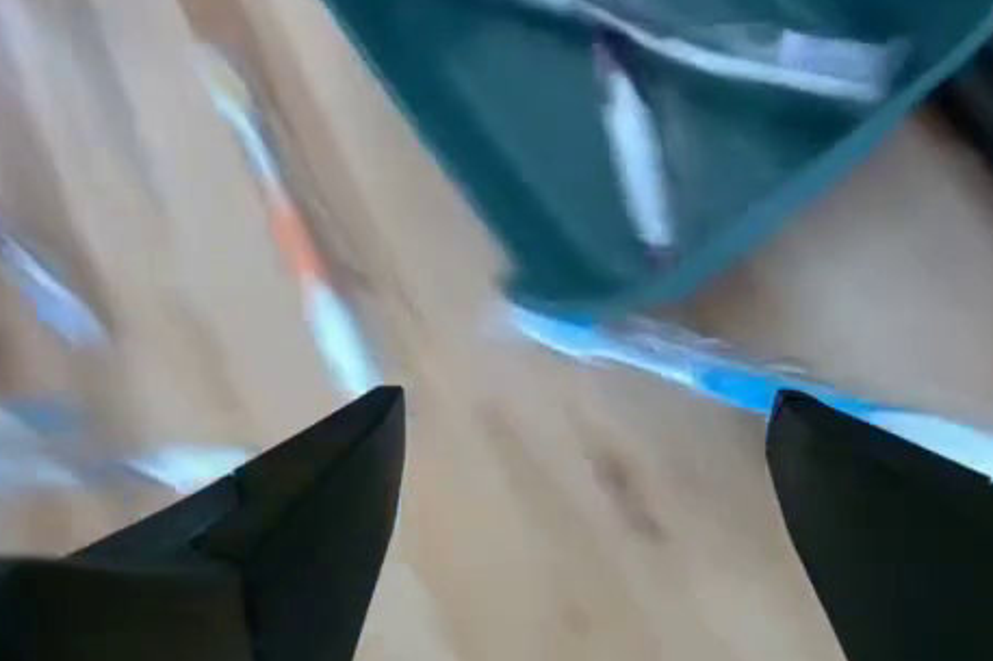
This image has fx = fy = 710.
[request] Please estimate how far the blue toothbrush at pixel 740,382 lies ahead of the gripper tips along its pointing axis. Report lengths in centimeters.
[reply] 10.4 cm.
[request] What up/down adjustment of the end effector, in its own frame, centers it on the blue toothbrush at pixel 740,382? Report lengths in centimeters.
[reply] 4.8 cm down.
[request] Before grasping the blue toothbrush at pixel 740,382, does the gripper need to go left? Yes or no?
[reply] No.
